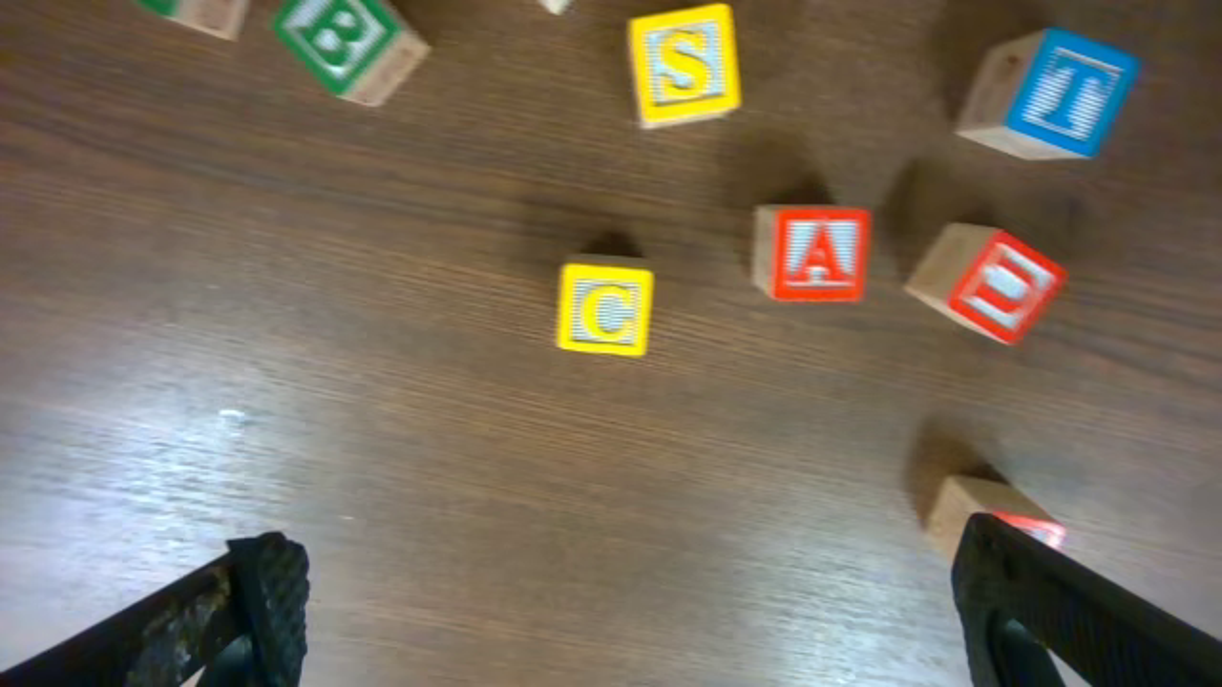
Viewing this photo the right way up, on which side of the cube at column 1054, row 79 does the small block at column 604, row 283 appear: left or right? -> Left.
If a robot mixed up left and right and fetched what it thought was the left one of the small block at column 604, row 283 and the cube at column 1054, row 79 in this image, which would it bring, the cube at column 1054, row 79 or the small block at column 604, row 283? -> The cube.
